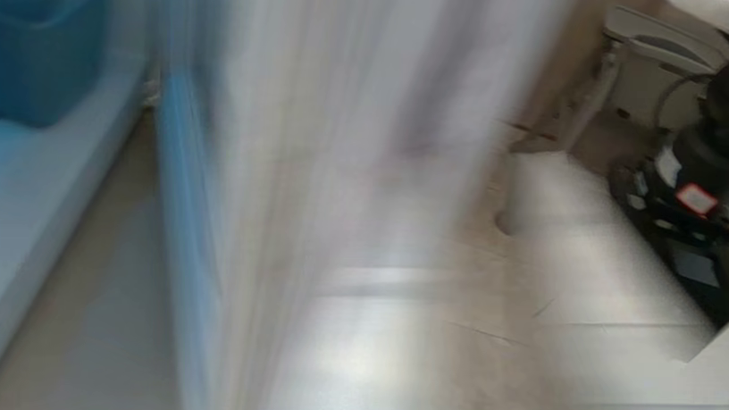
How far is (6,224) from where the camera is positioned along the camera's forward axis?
345 mm

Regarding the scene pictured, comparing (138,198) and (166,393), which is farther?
(138,198)

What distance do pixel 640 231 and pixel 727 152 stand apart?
0.112 meters

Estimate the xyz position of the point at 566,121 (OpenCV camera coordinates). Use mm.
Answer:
(628, -260, 1758)

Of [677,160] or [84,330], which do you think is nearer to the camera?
[84,330]

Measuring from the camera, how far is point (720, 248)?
565mm

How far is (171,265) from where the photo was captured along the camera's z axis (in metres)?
0.411

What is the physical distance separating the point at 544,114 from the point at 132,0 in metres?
1.751

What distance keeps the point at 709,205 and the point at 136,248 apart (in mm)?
517

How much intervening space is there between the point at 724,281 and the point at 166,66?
0.546 metres

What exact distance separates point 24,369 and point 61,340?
2.3 centimetres

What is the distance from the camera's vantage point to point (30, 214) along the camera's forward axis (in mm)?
353

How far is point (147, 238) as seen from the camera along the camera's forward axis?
1.382ft

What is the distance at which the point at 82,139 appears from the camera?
40.8 cm

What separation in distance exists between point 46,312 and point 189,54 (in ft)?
0.676

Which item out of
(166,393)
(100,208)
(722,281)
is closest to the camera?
(166,393)

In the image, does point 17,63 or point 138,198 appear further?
point 138,198

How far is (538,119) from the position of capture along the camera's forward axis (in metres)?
1.993

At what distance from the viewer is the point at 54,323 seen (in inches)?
14.15

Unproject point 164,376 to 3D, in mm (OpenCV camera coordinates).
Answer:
(-115, 100, 352)

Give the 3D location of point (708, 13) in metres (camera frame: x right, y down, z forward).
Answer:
(0.298, -0.167, 0.475)

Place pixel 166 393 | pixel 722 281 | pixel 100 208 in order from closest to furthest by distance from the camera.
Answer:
pixel 166 393
pixel 100 208
pixel 722 281

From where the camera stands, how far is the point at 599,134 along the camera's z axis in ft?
5.806
